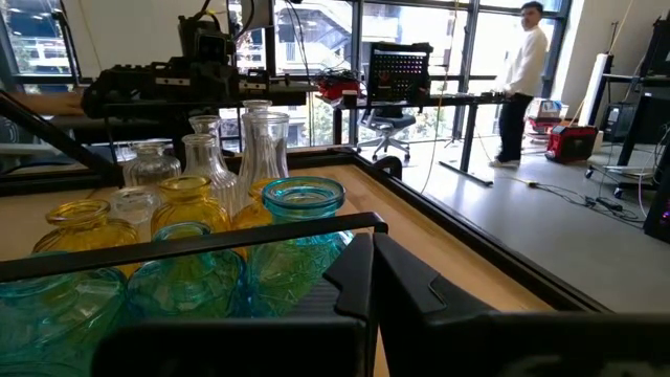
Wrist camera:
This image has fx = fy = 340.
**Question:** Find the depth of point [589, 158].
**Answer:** 156.3 inches

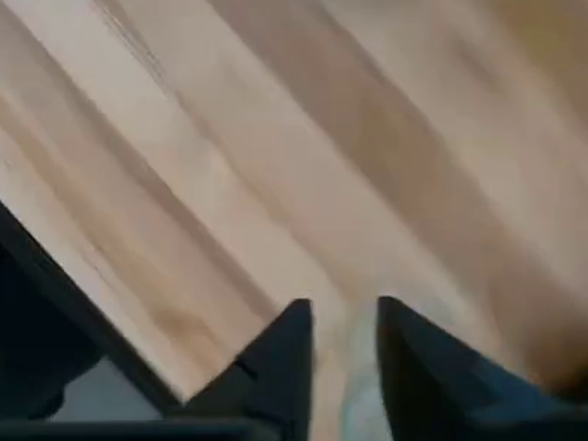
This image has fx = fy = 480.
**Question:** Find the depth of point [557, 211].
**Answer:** 9.7 inches

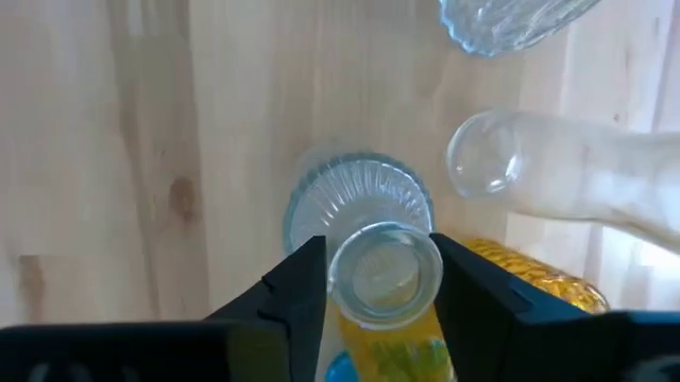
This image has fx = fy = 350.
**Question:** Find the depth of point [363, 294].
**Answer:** 3.9 inches

